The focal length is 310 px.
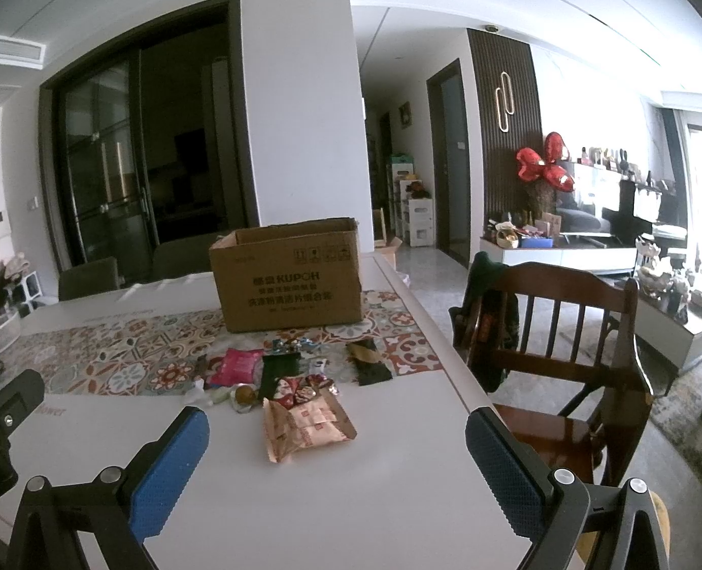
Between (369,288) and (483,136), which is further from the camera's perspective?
(483,136)

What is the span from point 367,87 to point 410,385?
4648 millimetres

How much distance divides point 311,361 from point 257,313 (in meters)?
0.147

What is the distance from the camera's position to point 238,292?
0.474 m

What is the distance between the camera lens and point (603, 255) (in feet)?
7.509

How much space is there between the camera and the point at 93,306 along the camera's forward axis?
2.418 ft

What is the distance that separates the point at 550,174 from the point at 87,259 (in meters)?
3.595

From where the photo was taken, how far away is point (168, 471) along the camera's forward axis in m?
0.066

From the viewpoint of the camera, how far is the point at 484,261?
555 mm

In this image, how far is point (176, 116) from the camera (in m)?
1.482

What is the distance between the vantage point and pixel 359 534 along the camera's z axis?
0.602 feet

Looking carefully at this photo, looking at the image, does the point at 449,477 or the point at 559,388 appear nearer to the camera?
the point at 449,477

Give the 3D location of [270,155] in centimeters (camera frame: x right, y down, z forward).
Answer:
(-40.7, -67.5, 148.6)

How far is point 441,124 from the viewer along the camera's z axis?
10.584 feet

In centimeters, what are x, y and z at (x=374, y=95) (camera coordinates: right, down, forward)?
(39.0, -293.7, 419.1)

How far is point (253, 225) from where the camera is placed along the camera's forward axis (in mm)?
1590

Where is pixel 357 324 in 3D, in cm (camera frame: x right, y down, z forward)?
(1.0, 6.4, 50.8)

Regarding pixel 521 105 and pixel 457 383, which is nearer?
pixel 457 383

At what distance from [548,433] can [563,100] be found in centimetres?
314.3

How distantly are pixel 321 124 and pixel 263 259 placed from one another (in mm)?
1281

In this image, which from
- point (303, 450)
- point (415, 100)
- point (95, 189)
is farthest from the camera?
point (415, 100)

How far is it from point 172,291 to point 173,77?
156.8 cm

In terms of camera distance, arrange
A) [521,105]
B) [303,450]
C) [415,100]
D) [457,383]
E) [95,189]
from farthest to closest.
[415,100]
[521,105]
[95,189]
[457,383]
[303,450]
